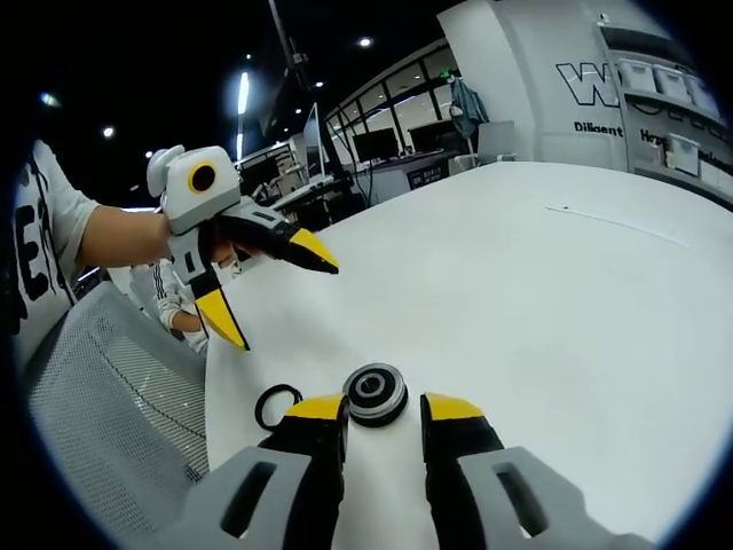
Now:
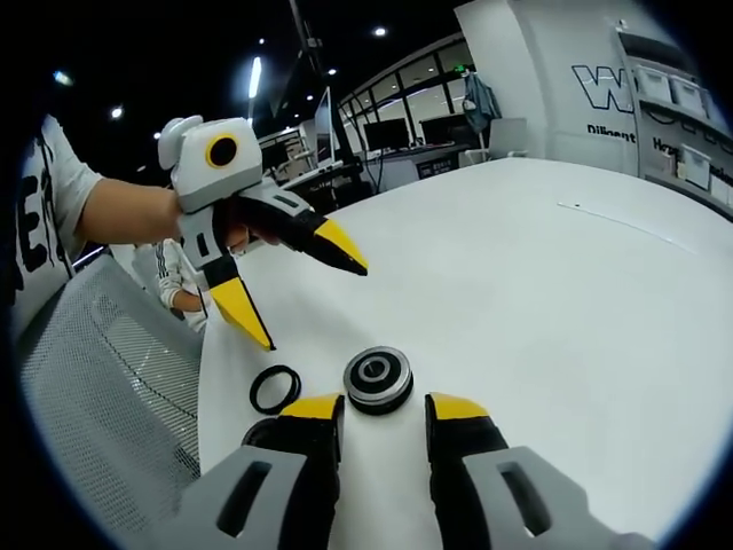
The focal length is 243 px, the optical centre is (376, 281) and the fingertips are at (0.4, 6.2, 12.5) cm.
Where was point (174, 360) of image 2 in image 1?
[175, 380]
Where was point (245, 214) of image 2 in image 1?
[229, 232]
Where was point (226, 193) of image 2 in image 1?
[209, 214]
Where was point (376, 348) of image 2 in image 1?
[371, 365]
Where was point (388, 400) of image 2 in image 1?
[384, 413]
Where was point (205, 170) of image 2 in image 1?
[189, 195]
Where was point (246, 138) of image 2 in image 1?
[223, 165]
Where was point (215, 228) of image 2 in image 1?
[201, 246]
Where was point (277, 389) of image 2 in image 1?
[281, 406]
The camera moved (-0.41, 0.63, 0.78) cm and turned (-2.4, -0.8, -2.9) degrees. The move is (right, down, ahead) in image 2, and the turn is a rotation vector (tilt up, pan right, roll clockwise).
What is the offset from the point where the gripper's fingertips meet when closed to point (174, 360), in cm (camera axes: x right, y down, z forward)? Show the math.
Match in image 1: (175, 380)
Lens distortion: too large to triangulate
Depth ≈ 19.7 cm
Right of the camera ≈ -23.4 cm
Down from the camera ≈ 9.1 cm
Offset = (right, down, depth) - fingertips = (-23.4, 9.1, 19.7) - (0.4, 6.2, 12.5) = (-23.8, 2.9, 7.2) cm
Would closing now pinch that exact spot? no
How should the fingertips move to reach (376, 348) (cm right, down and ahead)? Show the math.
Match in image 1: (371, 365)
Lens distortion: small
With the camera's turn undone = (371, 365) rotated by (2.4, 0.8, 2.9) degrees = (371, 353)
Parallax in x = 371 - 376 = -5 px, too small to triangulate
Depth ≈ 15.4 cm
Right of the camera ≈ 0.0 cm
Down from the camera ≈ 4.4 cm
Offset = (right, down, depth) - fingertips = (0.0, 4.4, 15.4) - (0.4, 6.2, 12.5) = (-0.4, -1.8, 2.9) cm
Would closing now pinch that exact spot? no
